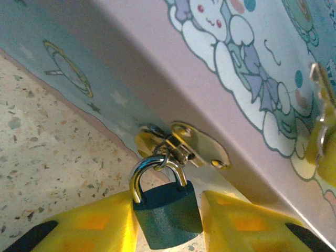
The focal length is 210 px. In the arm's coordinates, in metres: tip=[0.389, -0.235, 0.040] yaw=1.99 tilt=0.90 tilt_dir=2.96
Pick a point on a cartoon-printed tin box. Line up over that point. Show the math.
Cartoon-printed tin box: pixel (247, 63)
Spot straight below the gripper: (170, 200)
Error right in the image ~ -0.009 m (measured parallel to the ground, though from here the point appears right of the landing spot)
Error up in the image ~ 0.042 m
Image right, in the arm's axes = (cos(yaw), sin(yaw)) = (cos(1.99), sin(1.99)) = (-0.407, 0.913)
Image up, in the arm's axes = (-sin(yaw), cos(yaw)) = (-0.913, -0.407)
Move = error right * image right + error up * image up = -0.009 * (-0.407, 0.913) + 0.042 * (-0.913, -0.407) = (-0.035, -0.025) m
Goal = tip + move = (0.389, -0.235) + (-0.035, -0.025) = (0.354, -0.260) m
Length of the move = sqrt((-0.035)**2 + (-0.025)**2) = 0.043 m
Lined up to begin with (within 0.02 m)? 0.043 >= 0.02, so no
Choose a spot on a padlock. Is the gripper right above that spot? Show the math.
Padlock: pixel (167, 212)
Spot straight below the gripper: (170, 200)
Error right in the image ~ -0.009 m
Error up in the image ~ -0.003 m
Image right, in the arm's axes = (cos(yaw), sin(yaw)) = (cos(1.99), sin(1.99)) = (-0.407, 0.913)
Image up, in the arm's axes = (-sin(yaw), cos(yaw)) = (-0.913, -0.407)
Move = error right * image right + error up * image up = -0.009 * (-0.407, 0.913) + (-0.003) * (-0.913, -0.407) = (0.006, -0.007) m
Goal = tip + move = (0.389, -0.235) + (0.006, -0.007) = (0.395, -0.242) m
Length of the move = sqrt(0.006**2 + (-0.007)**2) = 0.009 m
Lined up (within 0.02 m)? 0.009 < 0.02, so yes
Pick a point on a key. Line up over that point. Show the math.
Key: pixel (318, 78)
Spot straight below the gripper: (170, 200)
Error right in the image ~ -0.001 m
Error up in the image ~ 0.034 m
Image right, in the arm's axes = (cos(yaw), sin(yaw)) = (cos(1.99), sin(1.99)) = (-0.407, 0.913)
Image up, in the arm's axes = (-sin(yaw), cos(yaw)) = (-0.913, -0.407)
Move = error right * image right + error up * image up = -0.001 * (-0.407, 0.913) + 0.034 * (-0.913, -0.407) = (-0.031, -0.015) m
Goal = tip + move = (0.389, -0.235) + (-0.031, -0.015) = (0.358, -0.250) m
Length of the move = sqrt((-0.031)**2 + (-0.015)**2) = 0.034 m
Lined up to begin with (within 0.02 m)? 0.034 >= 0.02, so no
